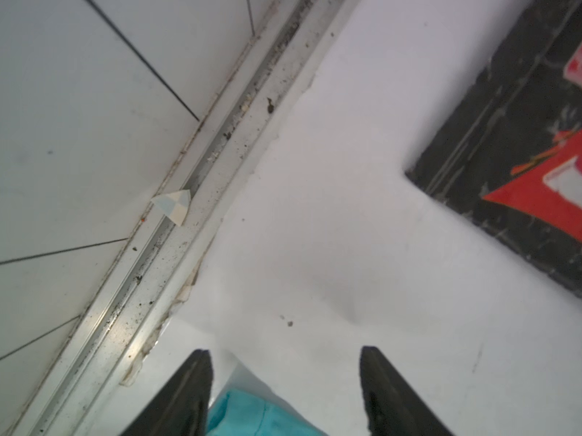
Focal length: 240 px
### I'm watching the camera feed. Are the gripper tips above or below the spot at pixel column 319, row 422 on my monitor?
Above

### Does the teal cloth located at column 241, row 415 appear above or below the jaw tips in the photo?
Below

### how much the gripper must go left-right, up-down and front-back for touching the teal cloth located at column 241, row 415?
Left: 0.015 metres / down: 0.033 metres / back: 0.003 metres

